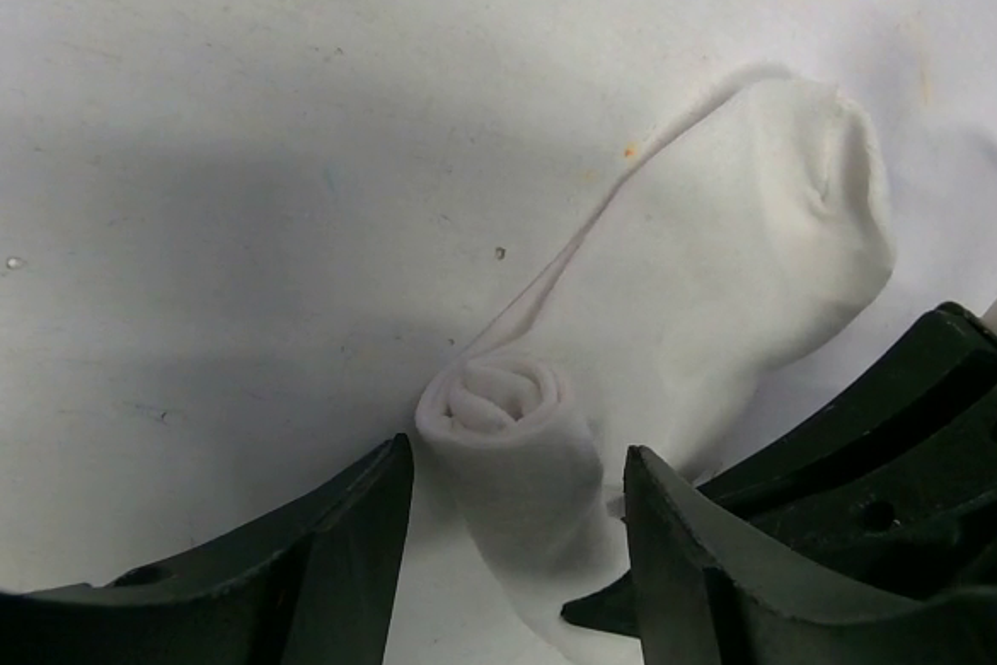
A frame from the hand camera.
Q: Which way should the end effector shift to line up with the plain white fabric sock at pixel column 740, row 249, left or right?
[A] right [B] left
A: A
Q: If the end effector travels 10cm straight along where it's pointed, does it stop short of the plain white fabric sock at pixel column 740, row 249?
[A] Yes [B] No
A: B
